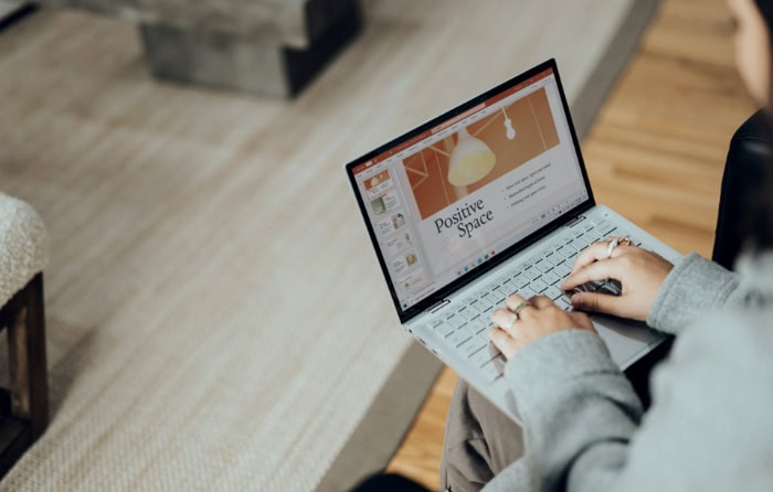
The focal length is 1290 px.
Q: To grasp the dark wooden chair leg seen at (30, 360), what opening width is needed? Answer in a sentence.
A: The dark wooden chair leg seen at (30, 360) is approximately 0.05m in width.
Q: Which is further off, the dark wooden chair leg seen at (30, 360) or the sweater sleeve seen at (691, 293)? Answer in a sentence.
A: Of the dark wooden chair leg seen at (30, 360) and the sweater sleeve seen at (691, 293), the more distant from the viewpoint is the dark wooden chair leg.
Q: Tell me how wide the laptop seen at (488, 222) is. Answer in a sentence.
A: Measured across, the laptop seen at (488, 222) comes to 0.35m.
